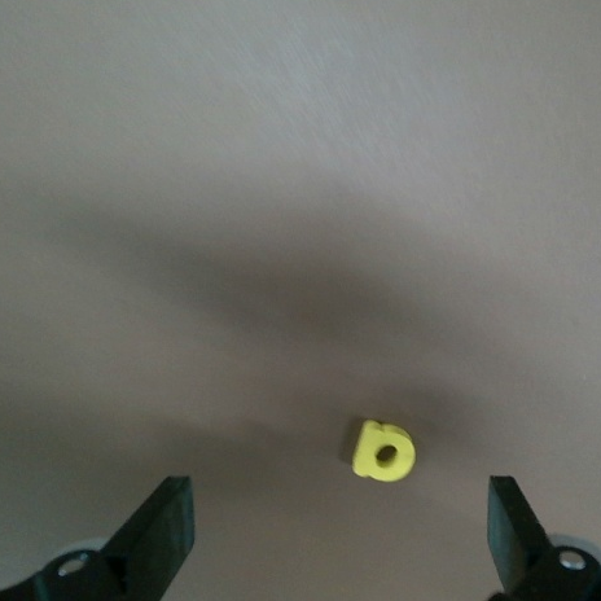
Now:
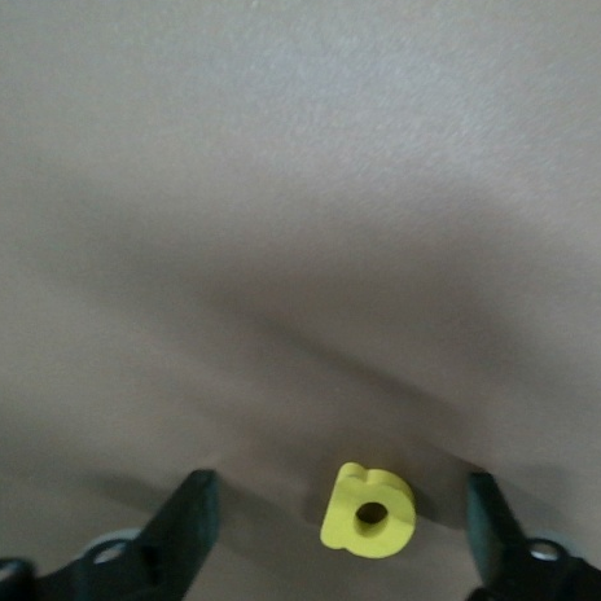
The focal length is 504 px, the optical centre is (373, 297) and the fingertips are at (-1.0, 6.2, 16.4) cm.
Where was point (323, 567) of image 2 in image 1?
[354, 488]
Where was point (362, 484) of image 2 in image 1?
[378, 433]
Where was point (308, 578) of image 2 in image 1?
[343, 497]
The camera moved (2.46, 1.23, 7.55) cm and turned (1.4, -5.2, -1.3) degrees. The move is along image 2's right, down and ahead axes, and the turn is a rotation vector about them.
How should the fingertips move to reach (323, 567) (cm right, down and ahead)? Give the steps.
Same point in image 1: (354, 488)
Lens distortion: small
Without the rotation = (354, 488) rotated by (-1.4, 5.2, 1.3) degrees = (395, 502)
Shift in x = 395 - 323 = 72 px
Pixels from centre = 395 - 373 = 22 px
Depth = (focal length · move right - pixels from centre · move ahead) / shift = (504 · 2.46 - 22 · 7.55) / 72 = (1239.84 - 166.1) / 72 = 1073.74 / 72 = 14.9 cm
Right of the camera = (x - centre x) · depth / focal length = (323 - 373) · 14.9 / 504 = -1.5 cm
Down from the camera = (y - centre y) · depth / focal length = (567 - 297) · 14.9 / 504 = 8.0 cm
Offset = (right, down, depth) - fingertips = (-1.5, 8.0, 14.9) - (-1.0, 6.2, 16.4) = (-0.5, 1.8, -1.5) cm
Between the fingers? maybe
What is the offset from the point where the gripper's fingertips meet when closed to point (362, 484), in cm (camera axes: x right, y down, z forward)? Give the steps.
Same point in image 1: (378, 433)
Lens distortion: small
Without the rotation = (378, 433) rotated by (-1.4, 5.2, 1.3) degrees = (421, 448)
Shift in x = 421 - 362 = 59 px
Pixels from centre = 421 - 373 = 48 px
Depth = (focal length · move right - pixels from centre · move ahead) / shift = (504 · 2.46 - 48 · 7.55) / 59 = (1239.84 - 362.4) / 59 = 877.44 / 59 = 14.9 cm
Right of the camera = (x - centre x) · depth / focal length = (362 - 373) · 14.9 / 504 = -0.3 cm
Down from the camera = (y - centre y) · depth / focal length = (484 - 297) · 14.9 / 504 = 5.5 cm
Offset = (right, down, depth) - fingertips = (-0.3, 5.5, 14.9) - (-1.0, 6.2, 16.4) = (0.7, -0.7, -1.5) cm
Between the fingers? yes
